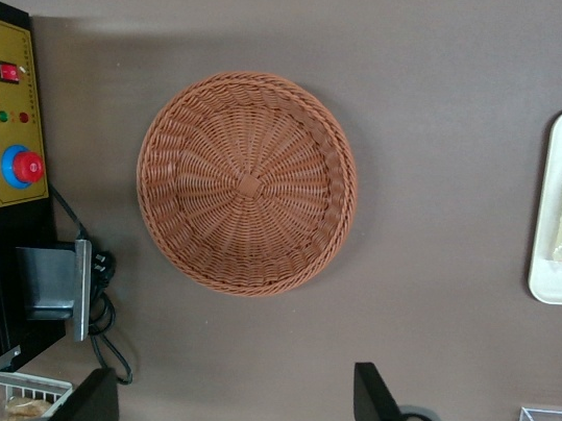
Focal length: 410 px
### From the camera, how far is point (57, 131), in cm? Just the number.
61.3

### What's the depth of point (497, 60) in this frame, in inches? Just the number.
20.1

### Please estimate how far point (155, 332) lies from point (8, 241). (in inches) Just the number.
9.7

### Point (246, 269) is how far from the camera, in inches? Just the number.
22.9

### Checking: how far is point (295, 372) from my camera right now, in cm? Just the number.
62.7

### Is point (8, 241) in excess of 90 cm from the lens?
No.

